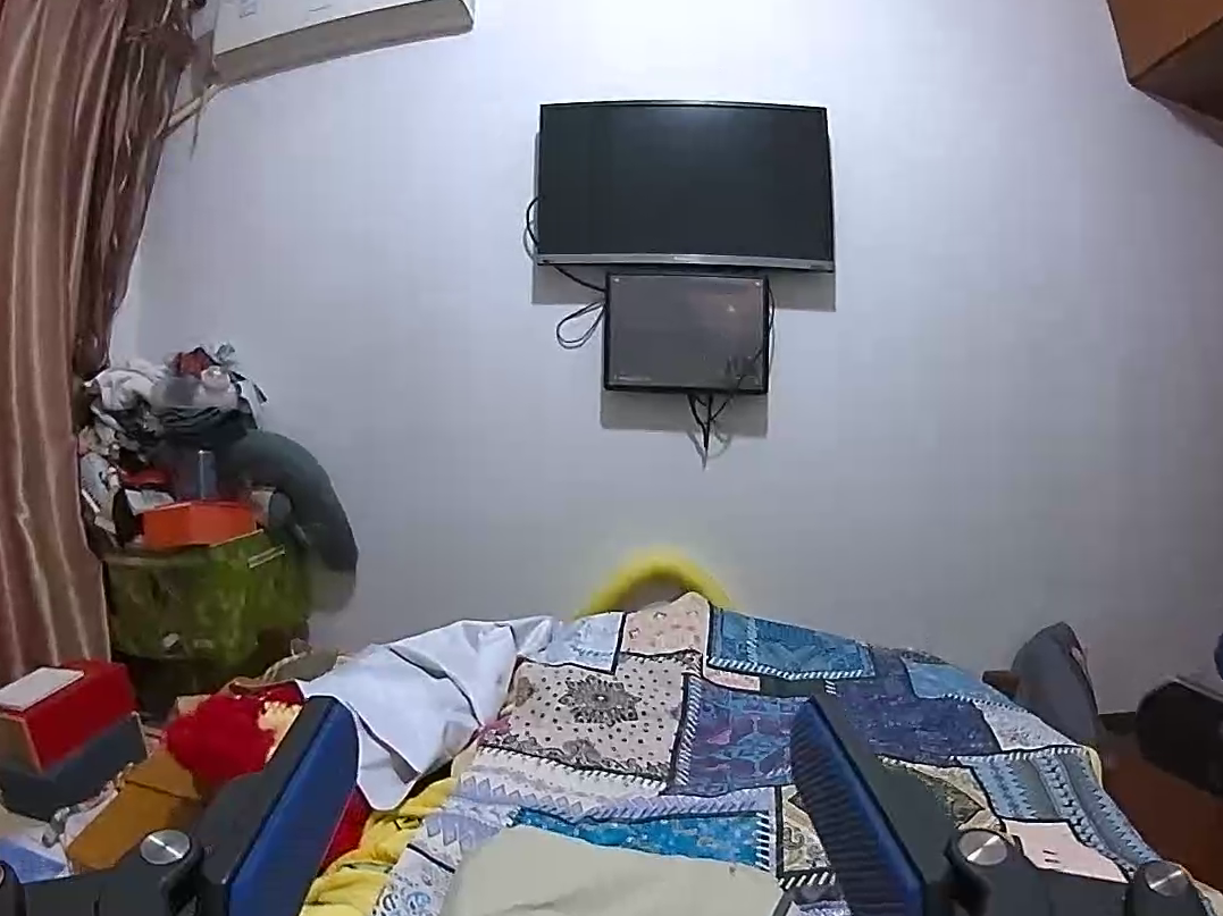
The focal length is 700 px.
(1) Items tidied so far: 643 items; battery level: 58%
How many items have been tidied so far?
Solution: So far, 643 items have been tidied.
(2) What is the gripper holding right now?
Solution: Nothing; its jaws are open and empty.
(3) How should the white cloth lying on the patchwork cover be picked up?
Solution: Pinch a loose edge and lift gently.
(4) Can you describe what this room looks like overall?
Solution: It looks like a lived-in bedroom with a patchwork cover spread out in front of a pale wall with a dark screen mounted on it. The left side is cluttered with piled belongings and boxes beside a shiny brownish-pink curtain.
